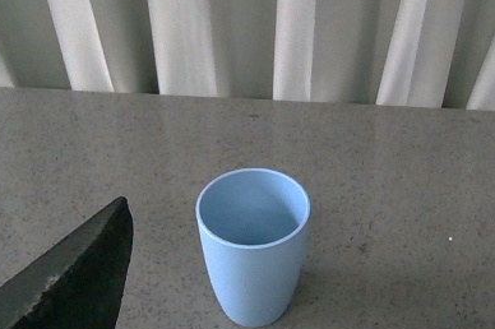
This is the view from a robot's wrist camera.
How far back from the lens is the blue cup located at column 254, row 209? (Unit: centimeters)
About 40.1 cm.
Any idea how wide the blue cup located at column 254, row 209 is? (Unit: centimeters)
About 6.8 cm.
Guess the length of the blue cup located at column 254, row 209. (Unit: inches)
About 4.6 in.
